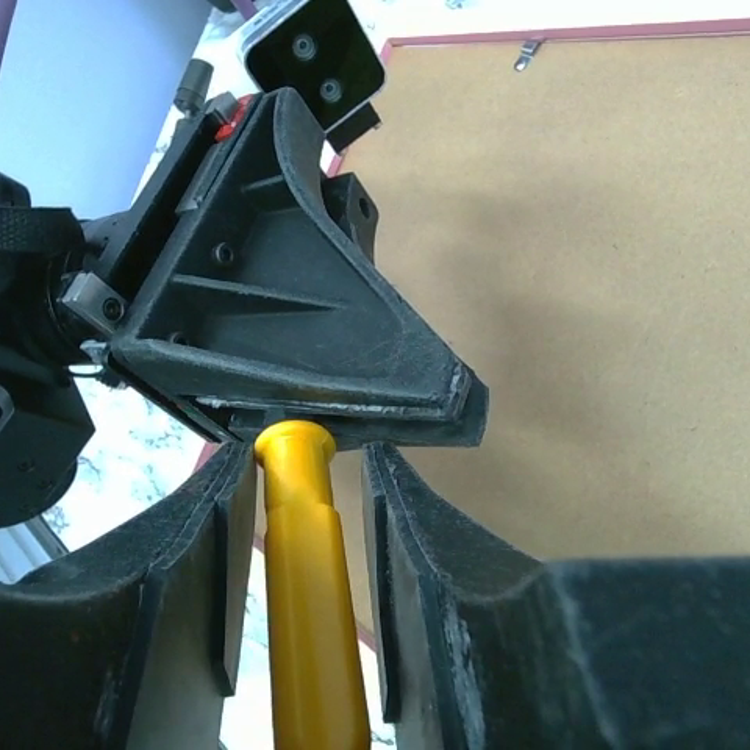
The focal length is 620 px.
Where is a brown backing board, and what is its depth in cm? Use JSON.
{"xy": [607, 217], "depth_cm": 26.6}
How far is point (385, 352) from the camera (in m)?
0.133
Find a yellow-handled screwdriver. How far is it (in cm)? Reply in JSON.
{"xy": [319, 696], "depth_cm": 9.3}
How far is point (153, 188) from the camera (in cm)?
18.0
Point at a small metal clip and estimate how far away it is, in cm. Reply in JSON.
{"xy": [530, 47], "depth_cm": 31.3}
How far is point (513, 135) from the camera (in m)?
0.308
